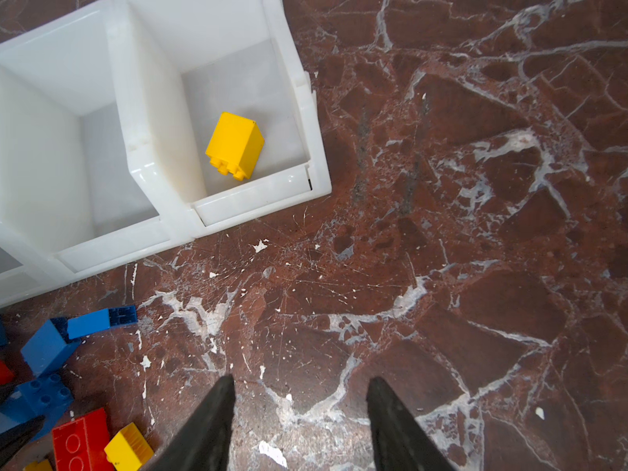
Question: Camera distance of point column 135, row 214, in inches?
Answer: 9.9

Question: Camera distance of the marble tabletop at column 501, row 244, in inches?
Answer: 8.8

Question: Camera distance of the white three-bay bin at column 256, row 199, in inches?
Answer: 8.1

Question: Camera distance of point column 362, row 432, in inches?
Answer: 8.3

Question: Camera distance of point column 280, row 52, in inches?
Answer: 7.2

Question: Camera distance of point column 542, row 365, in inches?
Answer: 8.2

